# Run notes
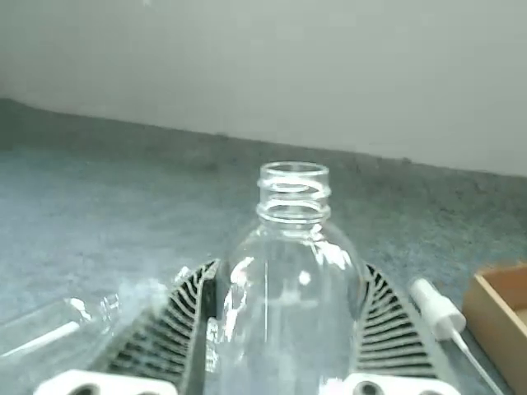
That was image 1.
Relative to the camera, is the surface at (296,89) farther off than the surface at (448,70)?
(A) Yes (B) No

A

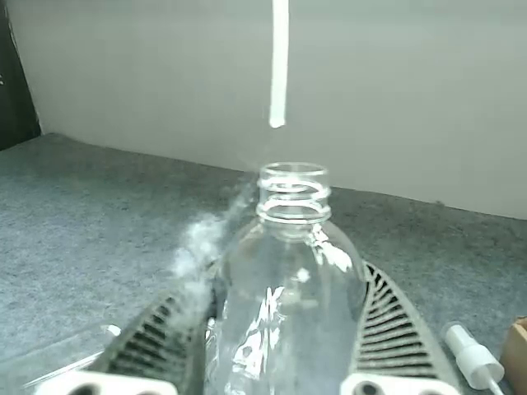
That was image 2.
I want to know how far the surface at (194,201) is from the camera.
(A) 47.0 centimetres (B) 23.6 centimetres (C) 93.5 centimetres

A

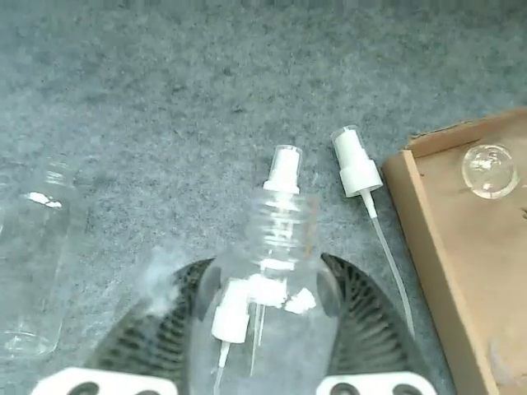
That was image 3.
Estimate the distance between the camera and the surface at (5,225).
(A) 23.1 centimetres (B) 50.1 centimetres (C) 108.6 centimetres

A

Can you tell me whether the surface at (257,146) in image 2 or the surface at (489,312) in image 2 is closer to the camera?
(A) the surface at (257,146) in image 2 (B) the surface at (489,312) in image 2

B

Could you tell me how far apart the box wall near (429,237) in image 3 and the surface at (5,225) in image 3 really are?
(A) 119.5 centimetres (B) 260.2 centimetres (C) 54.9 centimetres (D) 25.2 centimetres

D

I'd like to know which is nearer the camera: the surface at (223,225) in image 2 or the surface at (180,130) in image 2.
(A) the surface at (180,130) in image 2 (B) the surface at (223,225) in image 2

B

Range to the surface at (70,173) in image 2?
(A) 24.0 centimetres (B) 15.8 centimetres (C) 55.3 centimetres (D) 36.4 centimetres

C

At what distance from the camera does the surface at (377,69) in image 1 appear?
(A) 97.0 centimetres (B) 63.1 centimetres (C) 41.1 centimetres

C

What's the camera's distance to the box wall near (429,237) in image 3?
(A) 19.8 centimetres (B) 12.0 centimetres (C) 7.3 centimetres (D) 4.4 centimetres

A

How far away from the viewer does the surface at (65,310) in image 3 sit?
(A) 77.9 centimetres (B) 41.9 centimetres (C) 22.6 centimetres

C

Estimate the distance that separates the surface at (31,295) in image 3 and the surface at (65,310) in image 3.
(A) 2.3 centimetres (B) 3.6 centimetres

A

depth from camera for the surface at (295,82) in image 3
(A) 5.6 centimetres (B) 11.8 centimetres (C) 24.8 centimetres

C

